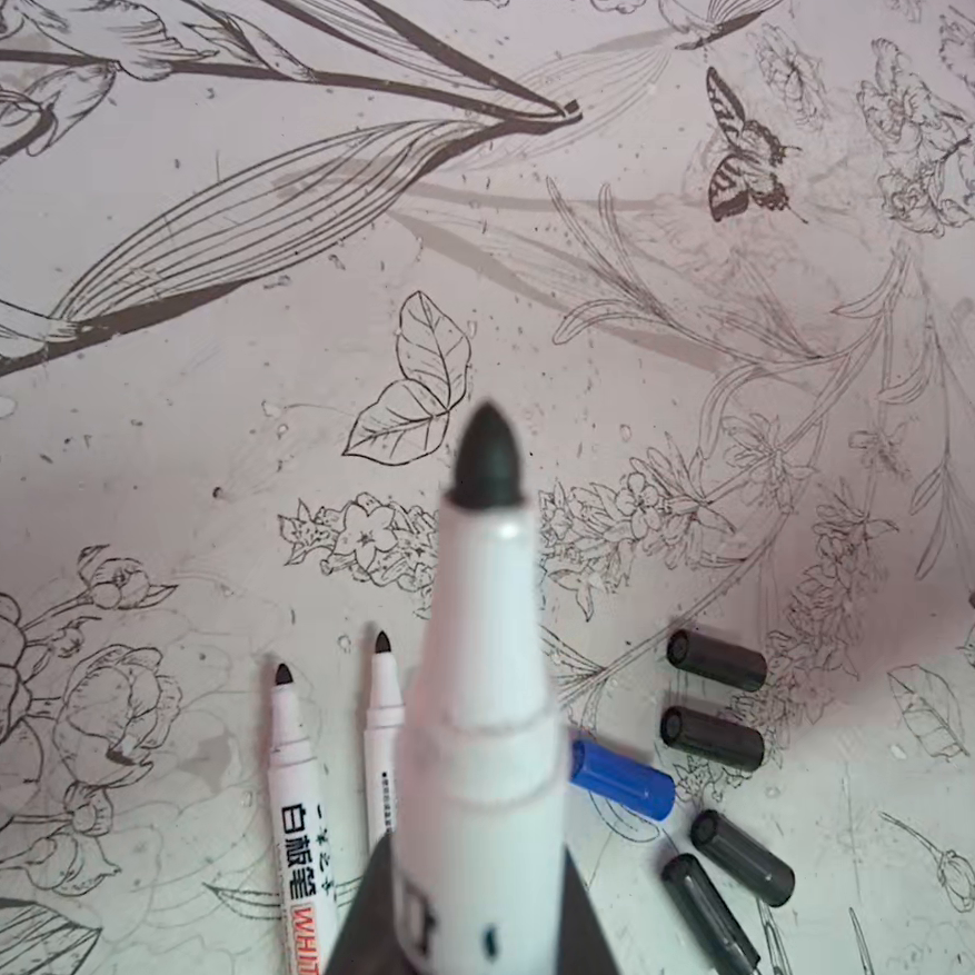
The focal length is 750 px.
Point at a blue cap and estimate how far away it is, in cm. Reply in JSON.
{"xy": [625, 781], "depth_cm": 23.2}
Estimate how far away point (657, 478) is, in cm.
28.8
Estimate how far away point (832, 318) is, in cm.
36.6
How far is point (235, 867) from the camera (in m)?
0.191
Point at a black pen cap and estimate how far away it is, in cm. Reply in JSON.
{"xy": [744, 859], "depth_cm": 24.3}
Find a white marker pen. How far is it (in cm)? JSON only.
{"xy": [506, 896], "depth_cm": 6.1}
